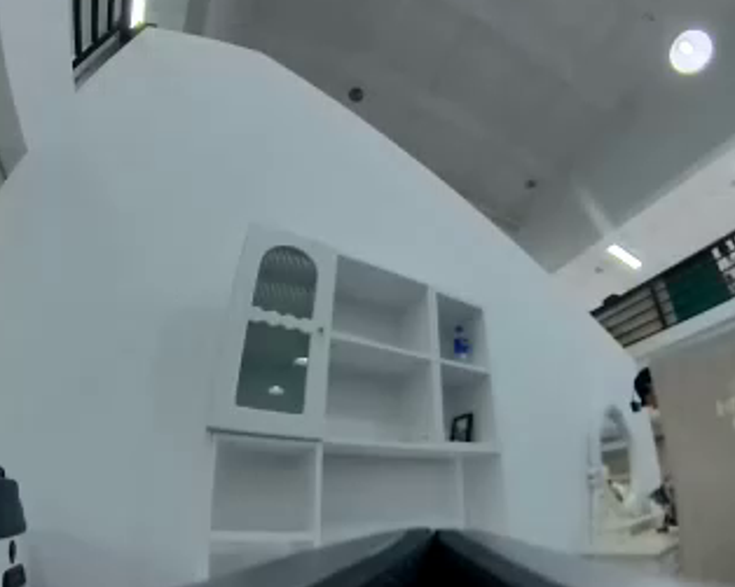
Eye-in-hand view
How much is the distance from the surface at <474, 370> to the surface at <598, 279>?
569 cm
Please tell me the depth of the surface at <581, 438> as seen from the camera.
171 cm
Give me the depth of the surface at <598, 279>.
558 cm
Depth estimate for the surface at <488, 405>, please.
128 cm
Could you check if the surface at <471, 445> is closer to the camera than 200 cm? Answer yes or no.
Yes
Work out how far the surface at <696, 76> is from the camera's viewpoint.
354 cm
